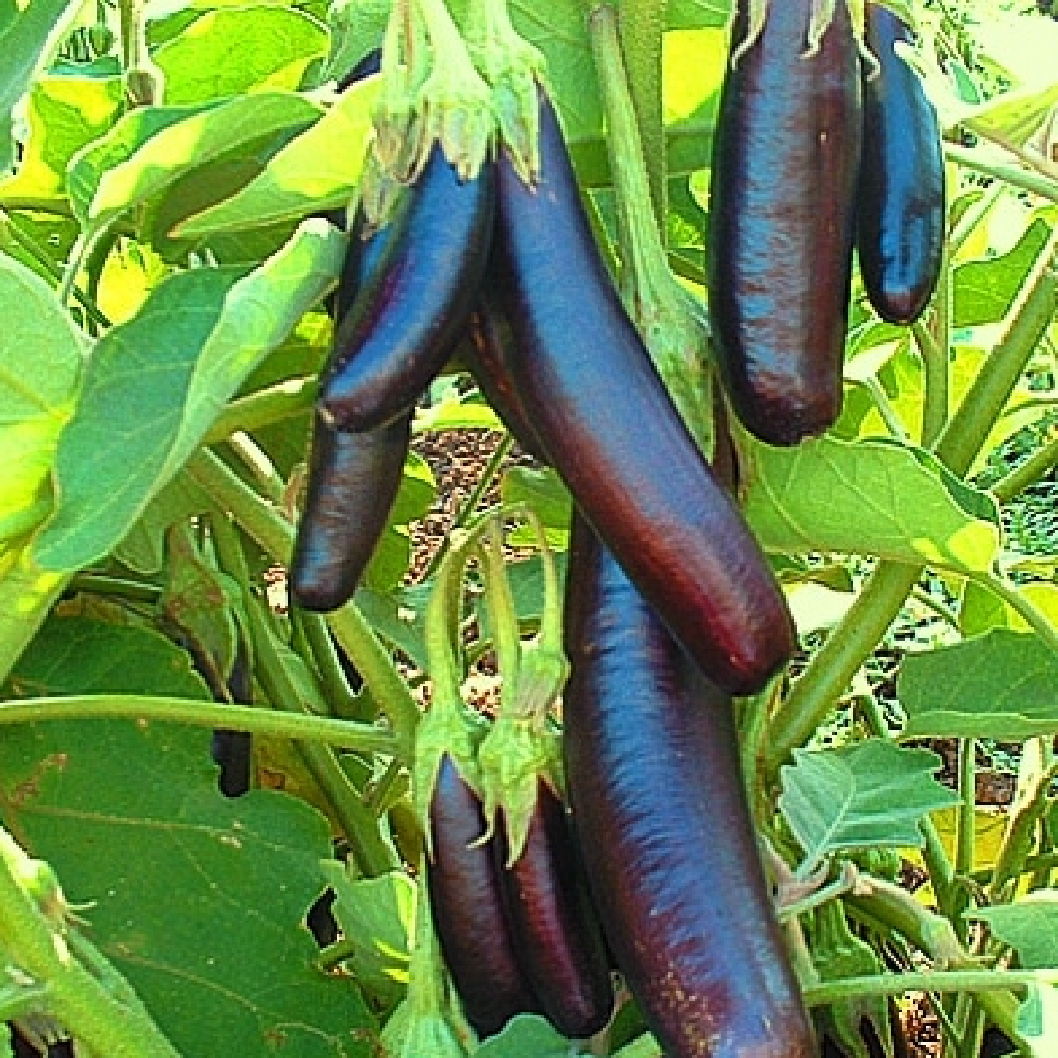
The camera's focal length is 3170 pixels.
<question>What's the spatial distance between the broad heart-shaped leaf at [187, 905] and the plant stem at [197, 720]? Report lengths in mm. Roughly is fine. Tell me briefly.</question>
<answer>Straight line: 114 mm.</answer>
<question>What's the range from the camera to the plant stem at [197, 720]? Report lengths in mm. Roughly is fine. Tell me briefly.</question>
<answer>It's about 966 mm away.</answer>
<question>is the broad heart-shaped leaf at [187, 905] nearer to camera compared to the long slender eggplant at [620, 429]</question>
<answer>no</answer>
